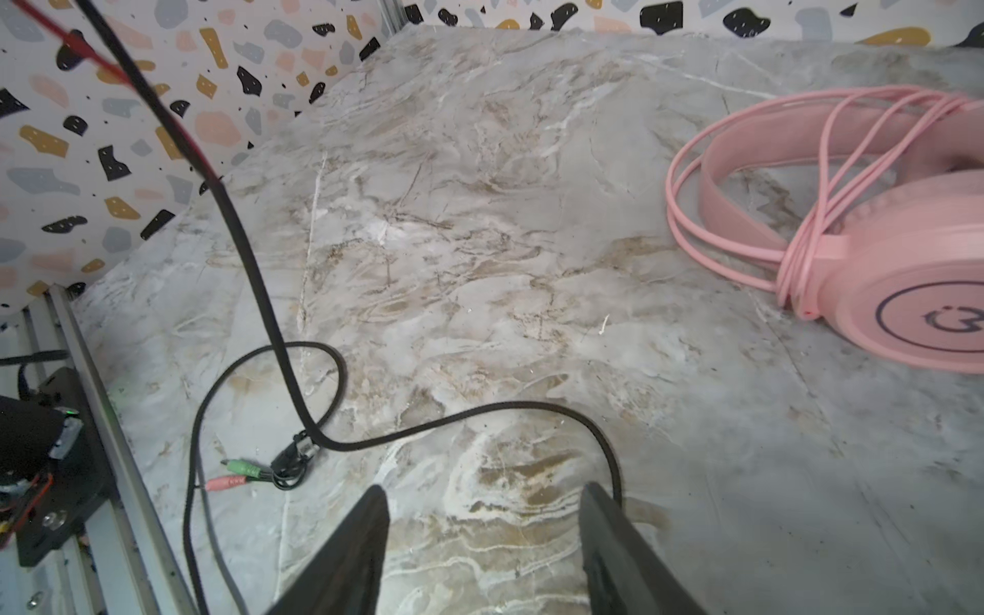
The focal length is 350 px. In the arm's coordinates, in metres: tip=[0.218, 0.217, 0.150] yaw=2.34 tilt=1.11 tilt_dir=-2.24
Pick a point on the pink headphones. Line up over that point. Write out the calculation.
Pink headphones: pixel (879, 267)
Going straight down, the gripper lands at: (541, 537)
Gap right in the image ≈ 0.184 m
Gap up in the image ≈ 0.095 m
Image right, in the arm's axes = (cos(yaw), sin(yaw)) = (cos(2.34), sin(2.34)) = (-0.696, 0.718)
Image up, in the arm's axes = (-sin(yaw), cos(yaw)) = (-0.718, -0.696)
Move = gap right · image right + gap up · image up = 0.184 · (-0.696, 0.718) + 0.095 · (-0.718, -0.696) = (-0.196, 0.066) m
Goal = tip + move = (0.218, 0.217) + (-0.196, 0.066) = (0.022, 0.283) m
Length of the move = √((-0.196)² + 0.066²) = 0.207 m
Already lined up (within 0.02 m)? 0.207 ≥ 0.02, so no
